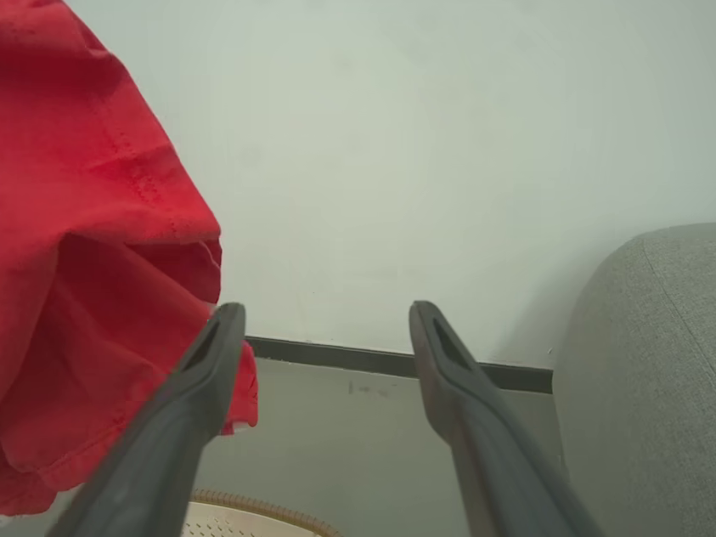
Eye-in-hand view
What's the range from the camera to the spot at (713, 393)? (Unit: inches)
It's about 10.2 inches away.
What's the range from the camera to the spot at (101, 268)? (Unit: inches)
It's about 6.0 inches away.
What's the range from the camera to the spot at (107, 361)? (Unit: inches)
It's about 6.3 inches away.
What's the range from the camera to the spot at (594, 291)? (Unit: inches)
It's about 17.6 inches away.
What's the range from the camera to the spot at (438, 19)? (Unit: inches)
It's about 17.9 inches away.
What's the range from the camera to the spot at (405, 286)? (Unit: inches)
It's about 24.8 inches away.
